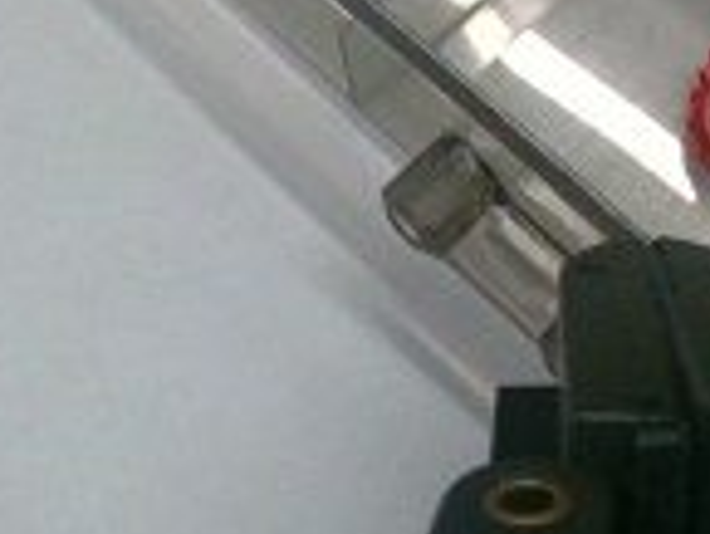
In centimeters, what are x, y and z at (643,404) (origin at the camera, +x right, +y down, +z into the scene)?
(1.9, 0.9, 6.9)

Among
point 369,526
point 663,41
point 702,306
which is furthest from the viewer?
point 663,41

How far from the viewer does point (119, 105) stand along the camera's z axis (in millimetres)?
149

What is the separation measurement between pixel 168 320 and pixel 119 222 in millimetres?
15

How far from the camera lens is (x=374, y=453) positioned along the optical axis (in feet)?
0.42

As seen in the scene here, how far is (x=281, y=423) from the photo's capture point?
13.1 cm

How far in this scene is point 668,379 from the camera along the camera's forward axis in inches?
2.80

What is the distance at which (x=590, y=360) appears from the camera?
7.4 centimetres

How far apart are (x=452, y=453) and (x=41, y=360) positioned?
5.1cm

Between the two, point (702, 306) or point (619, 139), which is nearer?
point (702, 306)

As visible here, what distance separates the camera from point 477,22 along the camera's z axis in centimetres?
14.9

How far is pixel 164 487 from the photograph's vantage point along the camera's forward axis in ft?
0.42

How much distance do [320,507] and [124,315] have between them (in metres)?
0.03

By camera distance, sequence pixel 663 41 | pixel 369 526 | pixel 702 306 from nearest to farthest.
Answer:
pixel 702 306 → pixel 369 526 → pixel 663 41

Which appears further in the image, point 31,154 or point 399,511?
point 31,154

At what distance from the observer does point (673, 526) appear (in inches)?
2.62

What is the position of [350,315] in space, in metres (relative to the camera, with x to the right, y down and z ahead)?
(0.000, 0.006, 0.135)

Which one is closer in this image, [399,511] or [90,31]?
[399,511]

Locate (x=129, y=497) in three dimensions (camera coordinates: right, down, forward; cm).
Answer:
(-2.5, 2.7, 13.0)

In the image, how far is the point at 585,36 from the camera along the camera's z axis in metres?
0.15

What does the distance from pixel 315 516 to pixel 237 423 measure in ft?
0.05
